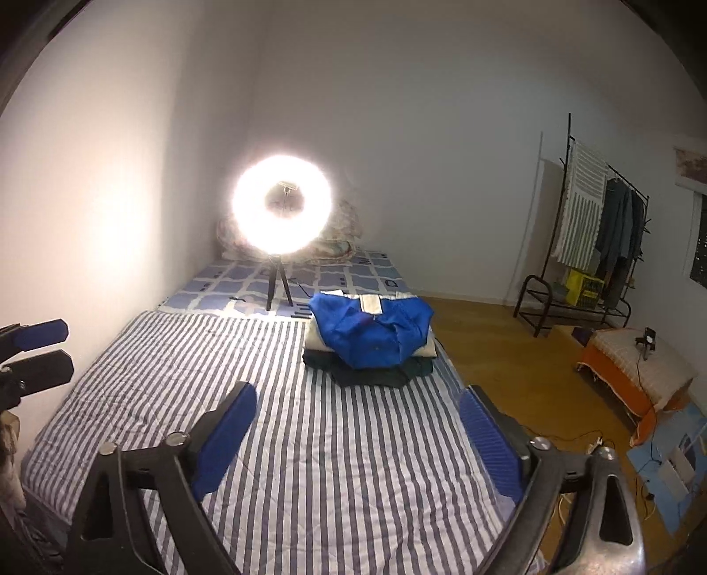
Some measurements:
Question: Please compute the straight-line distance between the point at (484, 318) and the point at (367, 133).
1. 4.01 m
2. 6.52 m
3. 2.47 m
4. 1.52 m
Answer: 4.

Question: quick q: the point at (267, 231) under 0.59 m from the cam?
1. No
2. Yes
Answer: 1.

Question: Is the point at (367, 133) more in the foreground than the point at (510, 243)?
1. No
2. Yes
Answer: 2.

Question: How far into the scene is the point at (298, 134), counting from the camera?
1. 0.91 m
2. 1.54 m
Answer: 2.

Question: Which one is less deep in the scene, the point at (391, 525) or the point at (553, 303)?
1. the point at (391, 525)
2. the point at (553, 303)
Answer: 1.

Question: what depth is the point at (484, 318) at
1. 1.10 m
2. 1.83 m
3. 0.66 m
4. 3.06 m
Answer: 2.

